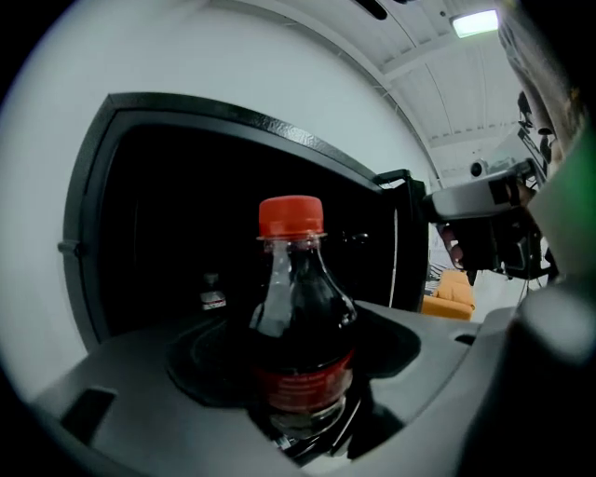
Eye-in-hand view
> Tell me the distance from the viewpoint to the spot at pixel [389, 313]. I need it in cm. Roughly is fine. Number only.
8
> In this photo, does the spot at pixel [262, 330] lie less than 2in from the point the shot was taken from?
No.
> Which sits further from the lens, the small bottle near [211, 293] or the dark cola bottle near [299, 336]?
small bottle
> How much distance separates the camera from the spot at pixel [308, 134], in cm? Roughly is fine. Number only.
11
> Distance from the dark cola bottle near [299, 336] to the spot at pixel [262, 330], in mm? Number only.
23
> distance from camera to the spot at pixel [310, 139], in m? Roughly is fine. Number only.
0.12
